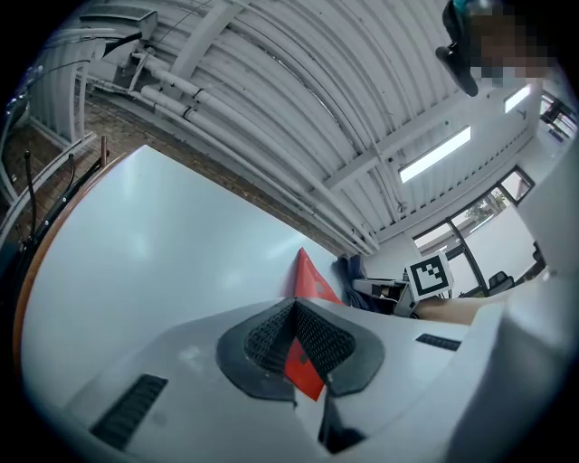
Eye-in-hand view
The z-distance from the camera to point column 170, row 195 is 0.10 metres.
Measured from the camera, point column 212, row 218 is 0.13 metres away.
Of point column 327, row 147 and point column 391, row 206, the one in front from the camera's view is point column 327, row 147.
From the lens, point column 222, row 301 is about 0.10 metres away.
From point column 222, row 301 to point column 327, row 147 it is 1.63 metres.
